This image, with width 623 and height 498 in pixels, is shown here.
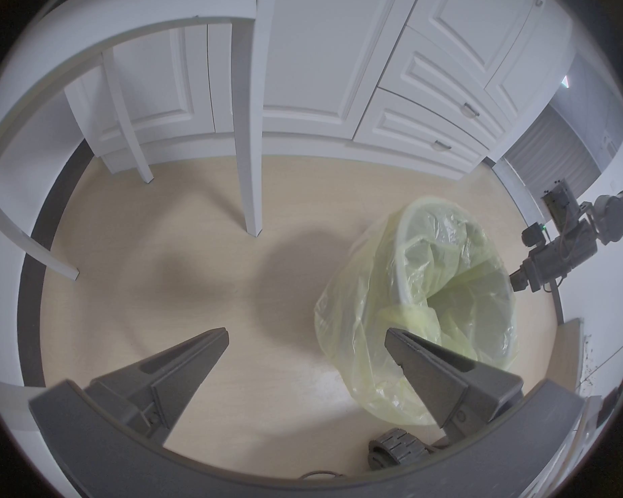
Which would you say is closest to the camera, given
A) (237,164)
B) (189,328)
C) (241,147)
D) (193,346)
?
(193,346)

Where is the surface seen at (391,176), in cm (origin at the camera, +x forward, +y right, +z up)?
(60.6, 30.9, 27.8)

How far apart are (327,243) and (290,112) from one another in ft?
1.157

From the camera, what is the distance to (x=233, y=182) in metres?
0.421

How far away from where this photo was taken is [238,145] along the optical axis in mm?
181

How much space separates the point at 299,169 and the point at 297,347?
469mm

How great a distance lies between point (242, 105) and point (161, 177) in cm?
43.7

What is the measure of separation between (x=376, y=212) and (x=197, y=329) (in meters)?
0.526

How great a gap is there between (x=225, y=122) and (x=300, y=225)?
1.093ft

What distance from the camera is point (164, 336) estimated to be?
237 mm

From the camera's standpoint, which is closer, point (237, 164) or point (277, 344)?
point (237, 164)

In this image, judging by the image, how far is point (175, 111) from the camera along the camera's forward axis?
0.908 feet

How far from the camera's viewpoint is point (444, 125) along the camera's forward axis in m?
0.448

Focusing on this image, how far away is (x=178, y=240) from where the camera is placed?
1.054 ft

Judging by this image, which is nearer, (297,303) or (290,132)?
(297,303)

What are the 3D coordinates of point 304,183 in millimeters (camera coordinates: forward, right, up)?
(476, -18, 186)

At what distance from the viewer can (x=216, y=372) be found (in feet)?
0.783

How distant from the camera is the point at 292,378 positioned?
26.6cm

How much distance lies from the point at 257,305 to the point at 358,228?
1.011 ft

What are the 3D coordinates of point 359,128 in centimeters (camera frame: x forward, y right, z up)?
(45.3, 14.7, 36.2)

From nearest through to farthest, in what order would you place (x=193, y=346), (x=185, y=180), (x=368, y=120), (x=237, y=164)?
(x=193, y=346), (x=237, y=164), (x=185, y=180), (x=368, y=120)

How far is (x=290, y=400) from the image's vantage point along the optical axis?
9.73 inches
